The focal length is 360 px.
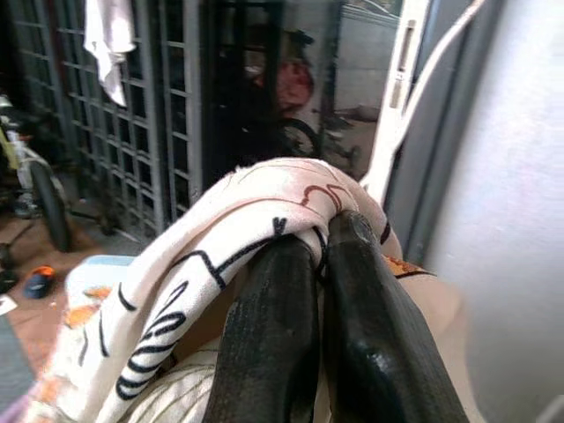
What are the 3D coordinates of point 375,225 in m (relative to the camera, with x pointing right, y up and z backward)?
(0.032, -0.006, -0.123)

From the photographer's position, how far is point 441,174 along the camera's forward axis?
629 millimetres

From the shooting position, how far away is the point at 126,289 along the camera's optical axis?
89 mm

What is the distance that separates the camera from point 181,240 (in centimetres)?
8.4

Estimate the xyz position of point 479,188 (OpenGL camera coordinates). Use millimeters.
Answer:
(348, 32, -625)

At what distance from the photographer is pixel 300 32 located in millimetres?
1034

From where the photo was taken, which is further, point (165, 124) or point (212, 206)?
point (165, 124)

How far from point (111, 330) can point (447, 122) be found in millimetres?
621

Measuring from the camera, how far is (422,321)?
0.206 feet

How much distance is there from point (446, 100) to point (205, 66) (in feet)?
2.290

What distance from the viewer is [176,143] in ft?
3.889

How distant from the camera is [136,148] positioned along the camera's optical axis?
1322 mm

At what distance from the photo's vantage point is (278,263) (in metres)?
0.066

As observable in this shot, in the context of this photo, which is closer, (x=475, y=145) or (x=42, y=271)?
(x=475, y=145)

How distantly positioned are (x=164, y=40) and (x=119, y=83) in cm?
29.7

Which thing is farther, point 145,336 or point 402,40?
point 402,40

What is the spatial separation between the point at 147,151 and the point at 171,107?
0.215 m

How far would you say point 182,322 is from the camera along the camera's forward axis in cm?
7.5

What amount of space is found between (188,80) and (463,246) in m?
0.853

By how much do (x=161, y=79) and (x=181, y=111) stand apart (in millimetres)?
115

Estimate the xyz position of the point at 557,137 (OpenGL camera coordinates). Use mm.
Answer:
(415, 104, -536)

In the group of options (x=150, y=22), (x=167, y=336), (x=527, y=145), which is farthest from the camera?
(x=150, y=22)

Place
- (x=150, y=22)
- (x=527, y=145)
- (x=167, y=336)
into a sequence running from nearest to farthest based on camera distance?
1. (x=167, y=336)
2. (x=527, y=145)
3. (x=150, y=22)
